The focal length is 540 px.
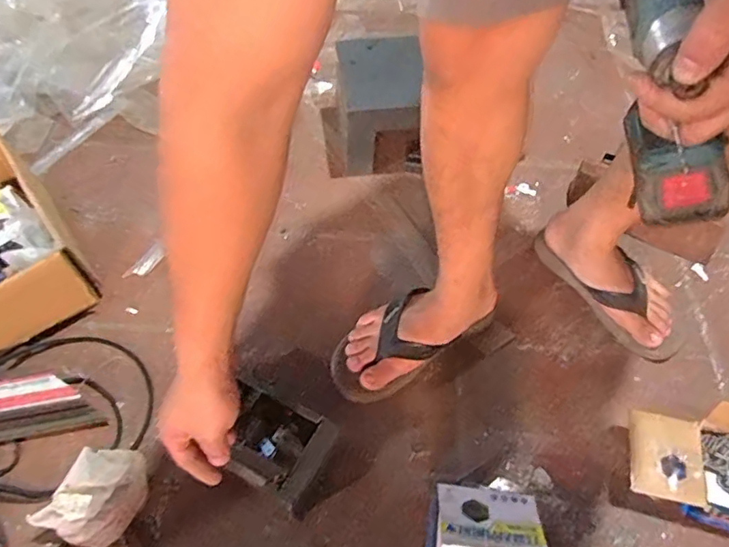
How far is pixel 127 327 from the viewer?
0.873m

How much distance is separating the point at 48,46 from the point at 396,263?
899 mm

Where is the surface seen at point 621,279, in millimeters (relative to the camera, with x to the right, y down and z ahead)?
(405, 10, 848)

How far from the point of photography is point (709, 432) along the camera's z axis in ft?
2.408

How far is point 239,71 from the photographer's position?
29.2 centimetres

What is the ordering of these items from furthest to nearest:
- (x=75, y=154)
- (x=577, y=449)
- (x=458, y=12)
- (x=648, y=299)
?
1. (x=75, y=154)
2. (x=648, y=299)
3. (x=577, y=449)
4. (x=458, y=12)

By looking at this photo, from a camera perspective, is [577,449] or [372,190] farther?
[372,190]

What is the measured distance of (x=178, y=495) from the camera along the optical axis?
2.392ft

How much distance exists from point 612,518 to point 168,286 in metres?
0.756

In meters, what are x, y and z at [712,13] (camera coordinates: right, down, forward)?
(0.210, -0.157, 0.326)

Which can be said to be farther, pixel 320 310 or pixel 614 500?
pixel 320 310

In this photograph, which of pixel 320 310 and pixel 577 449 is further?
pixel 320 310

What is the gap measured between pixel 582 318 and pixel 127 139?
931 mm

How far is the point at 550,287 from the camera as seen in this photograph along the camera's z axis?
0.913 m

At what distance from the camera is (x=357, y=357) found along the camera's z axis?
2.656 feet

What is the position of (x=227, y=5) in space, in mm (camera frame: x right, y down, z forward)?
(-68, -133, 269)

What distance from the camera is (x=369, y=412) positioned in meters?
0.801

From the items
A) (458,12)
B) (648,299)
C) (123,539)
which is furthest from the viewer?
(648,299)

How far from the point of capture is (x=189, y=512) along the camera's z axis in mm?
720

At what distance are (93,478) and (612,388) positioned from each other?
745mm

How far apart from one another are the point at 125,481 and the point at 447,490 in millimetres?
417

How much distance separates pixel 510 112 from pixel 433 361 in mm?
422

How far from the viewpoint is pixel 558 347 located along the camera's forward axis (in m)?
0.850
